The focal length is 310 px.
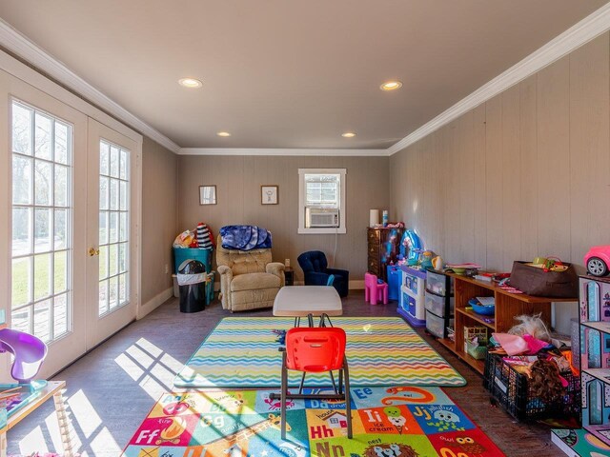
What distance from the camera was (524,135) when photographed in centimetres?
254

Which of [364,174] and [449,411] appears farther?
[364,174]

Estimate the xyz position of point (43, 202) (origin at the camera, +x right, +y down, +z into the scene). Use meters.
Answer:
(-2.03, -0.20, 2.45)

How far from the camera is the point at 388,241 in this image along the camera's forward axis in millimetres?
5035

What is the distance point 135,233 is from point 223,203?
1.77 m

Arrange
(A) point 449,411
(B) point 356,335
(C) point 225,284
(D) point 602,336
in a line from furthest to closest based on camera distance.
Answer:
(C) point 225,284, (B) point 356,335, (A) point 449,411, (D) point 602,336

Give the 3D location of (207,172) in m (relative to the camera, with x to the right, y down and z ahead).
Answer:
(-1.71, -0.98, 5.51)

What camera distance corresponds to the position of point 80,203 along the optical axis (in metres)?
2.88

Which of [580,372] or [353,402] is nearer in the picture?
[580,372]

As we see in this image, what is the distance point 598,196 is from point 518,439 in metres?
1.53

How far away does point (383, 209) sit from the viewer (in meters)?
5.71

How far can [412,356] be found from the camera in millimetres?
2877

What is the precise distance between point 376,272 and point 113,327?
3.73 meters

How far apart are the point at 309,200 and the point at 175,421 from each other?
163 inches

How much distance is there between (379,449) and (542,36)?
2.80 m

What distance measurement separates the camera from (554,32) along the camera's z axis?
82.0 inches

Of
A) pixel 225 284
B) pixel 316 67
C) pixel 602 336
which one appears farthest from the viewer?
pixel 225 284

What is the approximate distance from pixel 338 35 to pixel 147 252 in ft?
11.9

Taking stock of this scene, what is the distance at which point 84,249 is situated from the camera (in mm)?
2943

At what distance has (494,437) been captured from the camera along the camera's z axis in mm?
1805

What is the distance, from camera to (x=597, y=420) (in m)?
1.72

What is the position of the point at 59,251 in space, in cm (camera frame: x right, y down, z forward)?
(-206, 20, 264)

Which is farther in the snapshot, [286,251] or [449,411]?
[286,251]
